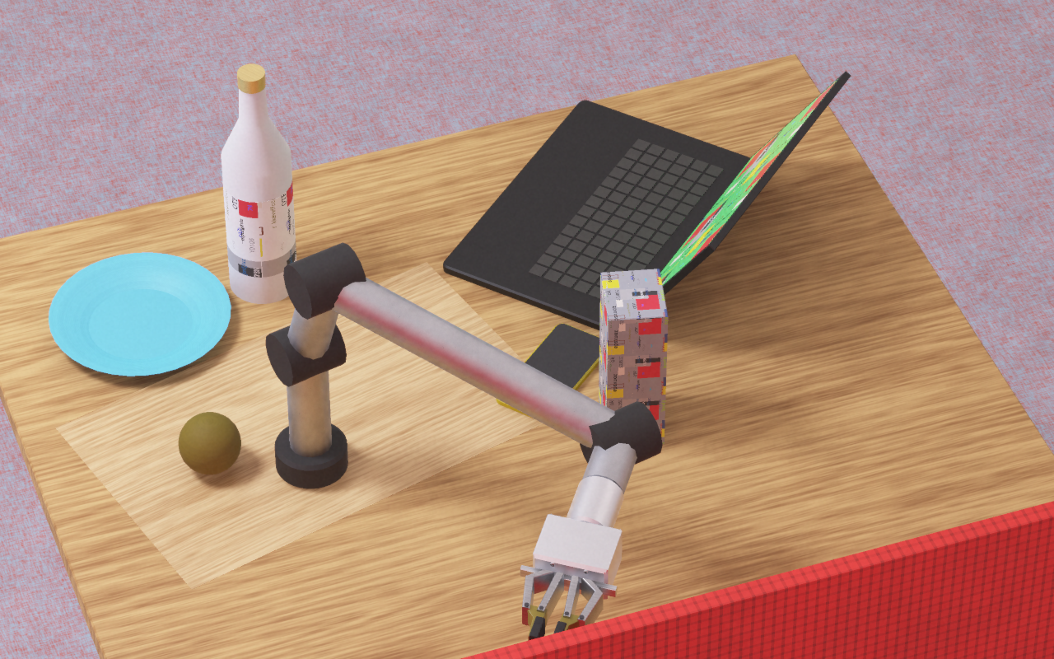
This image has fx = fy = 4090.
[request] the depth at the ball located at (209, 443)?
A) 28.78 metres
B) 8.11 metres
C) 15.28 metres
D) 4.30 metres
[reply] D
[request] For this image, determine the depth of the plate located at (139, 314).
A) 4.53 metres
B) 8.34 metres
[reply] A
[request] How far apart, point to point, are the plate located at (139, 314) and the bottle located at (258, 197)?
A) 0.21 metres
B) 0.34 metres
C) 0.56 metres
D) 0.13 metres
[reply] A
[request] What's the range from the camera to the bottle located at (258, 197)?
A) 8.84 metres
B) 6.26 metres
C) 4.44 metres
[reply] C
